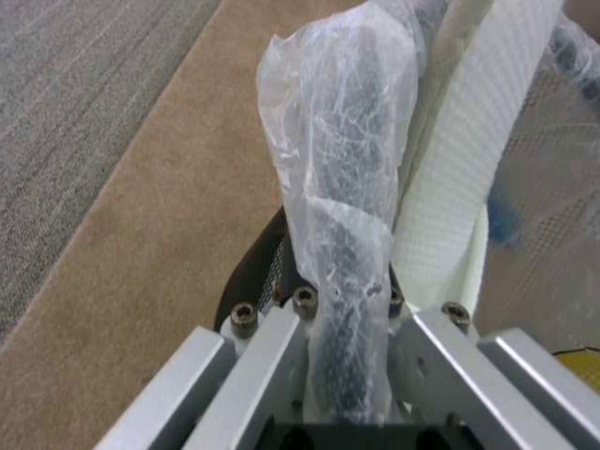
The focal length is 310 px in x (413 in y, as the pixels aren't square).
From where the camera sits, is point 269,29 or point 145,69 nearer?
point 145,69

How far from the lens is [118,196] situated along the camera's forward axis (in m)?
0.453

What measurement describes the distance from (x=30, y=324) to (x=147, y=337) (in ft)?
0.423

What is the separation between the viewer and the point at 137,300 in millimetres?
390

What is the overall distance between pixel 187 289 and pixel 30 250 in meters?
0.204

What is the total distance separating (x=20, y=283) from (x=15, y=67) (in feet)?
1.117

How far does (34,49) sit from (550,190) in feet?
2.551

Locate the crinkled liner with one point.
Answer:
(341, 188)

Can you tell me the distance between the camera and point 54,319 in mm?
357

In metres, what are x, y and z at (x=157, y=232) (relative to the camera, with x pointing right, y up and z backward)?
(-0.205, -0.008, -0.441)

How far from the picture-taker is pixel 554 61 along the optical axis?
5.43 inches

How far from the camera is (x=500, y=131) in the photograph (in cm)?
13.1

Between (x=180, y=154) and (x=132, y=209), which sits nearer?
(x=132, y=209)

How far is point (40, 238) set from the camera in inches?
15.80

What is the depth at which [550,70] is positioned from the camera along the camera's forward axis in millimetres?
140

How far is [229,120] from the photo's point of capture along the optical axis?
1.918ft

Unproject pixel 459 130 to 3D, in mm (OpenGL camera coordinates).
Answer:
(63, 28, -118)

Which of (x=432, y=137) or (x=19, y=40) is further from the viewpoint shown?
(x=19, y=40)
